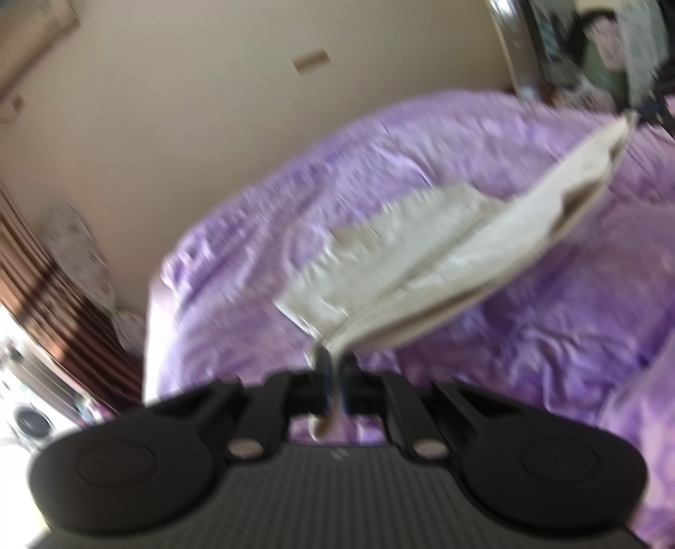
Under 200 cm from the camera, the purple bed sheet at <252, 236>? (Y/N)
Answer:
Y.
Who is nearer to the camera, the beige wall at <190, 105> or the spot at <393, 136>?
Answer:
The spot at <393, 136>.
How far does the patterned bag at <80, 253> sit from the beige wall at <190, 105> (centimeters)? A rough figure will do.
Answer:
112 cm.
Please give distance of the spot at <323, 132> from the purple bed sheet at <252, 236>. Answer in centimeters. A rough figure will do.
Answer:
140 cm.
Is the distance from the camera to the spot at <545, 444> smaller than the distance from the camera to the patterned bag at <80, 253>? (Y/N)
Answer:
Y.
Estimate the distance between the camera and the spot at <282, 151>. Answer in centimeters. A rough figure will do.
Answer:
190 cm.
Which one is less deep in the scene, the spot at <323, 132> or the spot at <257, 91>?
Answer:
The spot at <257, 91>.
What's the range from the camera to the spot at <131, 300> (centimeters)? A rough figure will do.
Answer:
181 cm.
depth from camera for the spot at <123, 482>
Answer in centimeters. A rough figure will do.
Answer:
4 cm.
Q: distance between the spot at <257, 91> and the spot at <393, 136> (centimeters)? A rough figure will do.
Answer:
114 cm.
